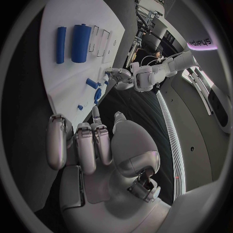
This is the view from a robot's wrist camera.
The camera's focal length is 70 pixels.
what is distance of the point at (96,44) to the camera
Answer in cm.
Somewhere near 13.1 centimetres.
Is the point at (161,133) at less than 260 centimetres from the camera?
Yes.
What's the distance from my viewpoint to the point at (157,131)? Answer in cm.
Looks like 131.3 centimetres.
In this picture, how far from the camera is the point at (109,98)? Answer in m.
About 1.235 metres from the camera.
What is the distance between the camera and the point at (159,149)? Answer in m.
The camera is 1.071 metres from the point at (159,149).
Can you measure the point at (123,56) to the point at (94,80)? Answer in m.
It's about 0.452 metres.
